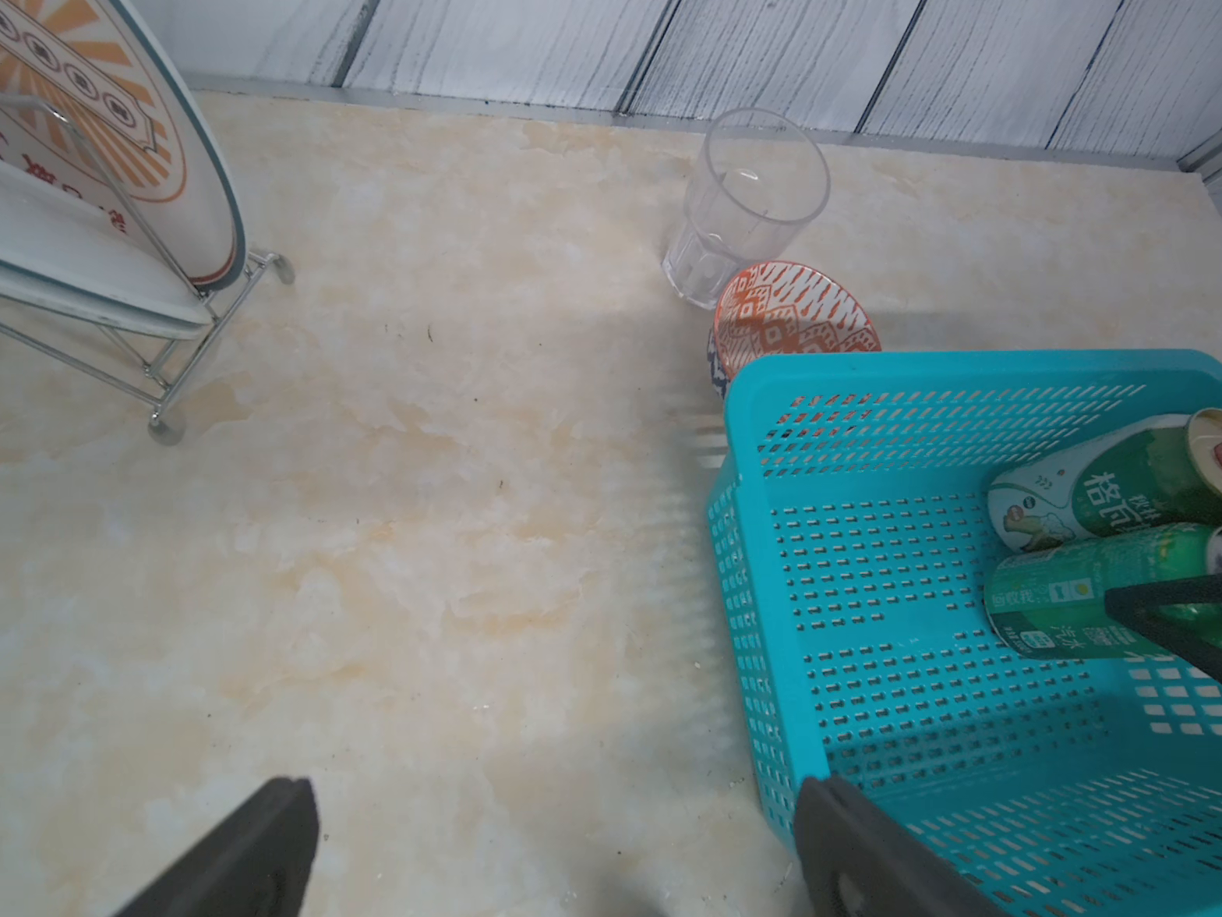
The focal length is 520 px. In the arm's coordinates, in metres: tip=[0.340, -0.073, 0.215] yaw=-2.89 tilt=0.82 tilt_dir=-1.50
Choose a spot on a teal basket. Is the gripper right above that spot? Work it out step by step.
Teal basket: pixel (1080, 777)
Where the gripper would land: (466, 718)
Offset right in the picture ≈ 0.381 m
Offset up in the picture ≈ -0.037 m
Picture right, in the arm's axes = (cos(yaw), sin(yaw)) = (cos(-2.89), sin(-2.89)) = (-0.969, -0.249)
Picture up, in the arm's axes = (-sin(yaw), cos(yaw)) = (0.249, -0.969)
Move = offset right × picture right + offset up × picture up = 0.381 × (-0.969, -0.249) + (-0.037) × (0.249, -0.969) = (-0.378, -0.059) m
New position = tip + move = (0.340, -0.073) + (-0.378, -0.059) = (-0.038, -0.132) m
Length of the move = √((-0.378)² + (-0.059)²) = 0.383 m
Lined up (within 0.02 m)? 0.383 ≥ 0.02, so no
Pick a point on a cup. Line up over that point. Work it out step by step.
Cup: pixel (727, 235)
Where the gripper would land: (466, 718)
Offset right in the picture ≈ 0.145 m
Offset up in the picture ≈ 0.260 m
Picture right, in the arm's axes = (cos(yaw), sin(yaw)) = (cos(-2.89), sin(-2.89)) = (-0.969, -0.249)
Picture up, in the arm's axes = (-sin(yaw), cos(yaw)) = (0.249, -0.969)
Move = offset right × picture right + offset up × picture up = 0.145 × (-0.969, -0.249) + 0.260 × (0.249, -0.969) = (-0.076, -0.288) m
New position = tip + move = (0.340, -0.073) + (-0.076, -0.288) = (0.264, -0.361) m
Length of the move = √((-0.076)² + (-0.288)²) = 0.298 m
Lined up to begin with (within 0.02 m)? 0.298 ≥ 0.02, so no
